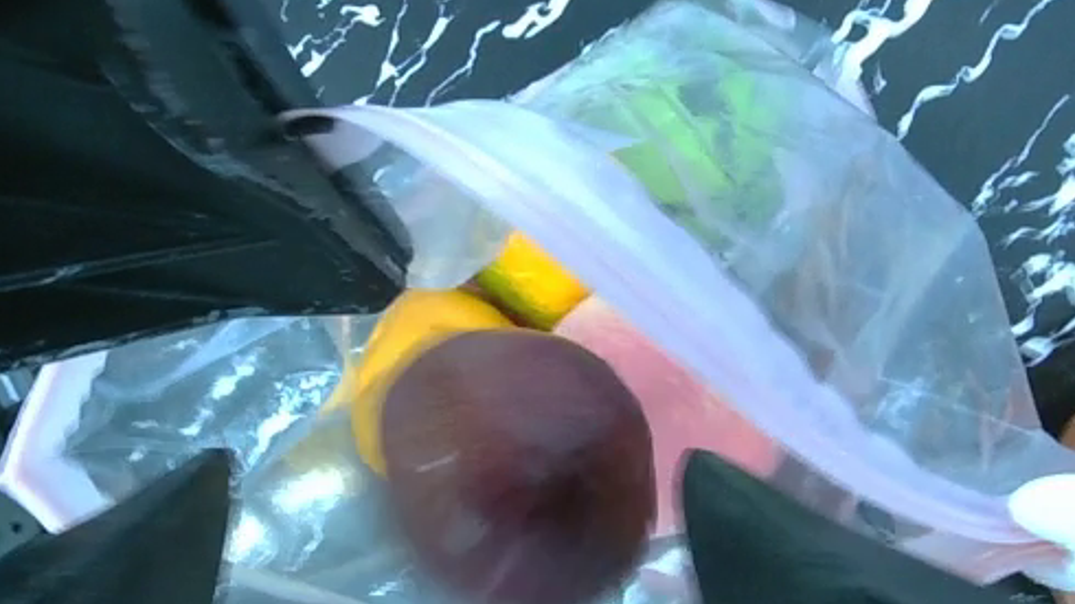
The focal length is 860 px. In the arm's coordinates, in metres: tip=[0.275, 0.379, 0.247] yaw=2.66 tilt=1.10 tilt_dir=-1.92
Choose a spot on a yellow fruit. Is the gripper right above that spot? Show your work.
Yellow fruit: at (527, 282)
Spot straight below the gripper: (596, 513)
Gap right in the image ~ -0.009 m
Gap up in the image ~ 0.073 m
Image right, in the arm's axes = (cos(yaw), sin(yaw)) = (cos(2.66), sin(2.66)) = (-0.886, 0.463)
Image up, in the arm's axes = (-sin(yaw), cos(yaw)) = (-0.463, -0.886)
Move = gap right * image right + gap up * image up = -0.009 * (-0.886, 0.463) + 0.073 * (-0.463, -0.886) = (-0.026, -0.069) m
Target = tip + move = (0.275, 0.379) + (-0.026, -0.069) = (0.249, 0.310) m
Length of the move = sqrt((-0.026)**2 + (-0.069)**2) = 0.074 m
Lined up (within 0.02 m)? 0.074 >= 0.02, so no
